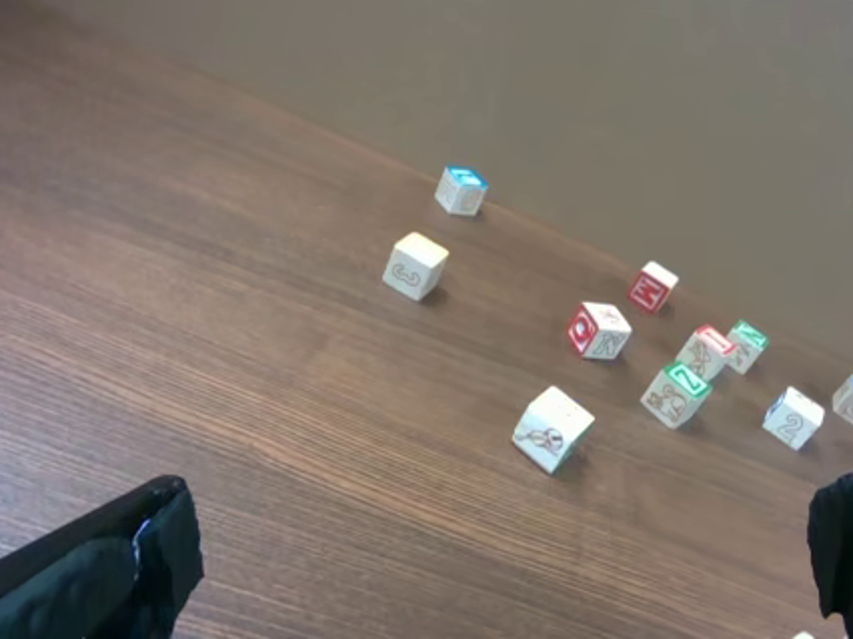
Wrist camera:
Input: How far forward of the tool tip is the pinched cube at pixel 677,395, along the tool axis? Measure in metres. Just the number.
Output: 0.284
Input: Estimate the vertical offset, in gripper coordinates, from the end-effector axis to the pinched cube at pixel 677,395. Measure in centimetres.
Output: down 18.7
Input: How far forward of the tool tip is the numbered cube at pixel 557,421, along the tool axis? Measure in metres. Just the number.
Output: 0.208
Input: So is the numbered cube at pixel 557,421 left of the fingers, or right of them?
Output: right
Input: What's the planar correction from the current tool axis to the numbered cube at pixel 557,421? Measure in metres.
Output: right 0.022 / down 0.148
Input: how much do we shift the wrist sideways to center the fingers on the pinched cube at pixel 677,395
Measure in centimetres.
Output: right 10.7
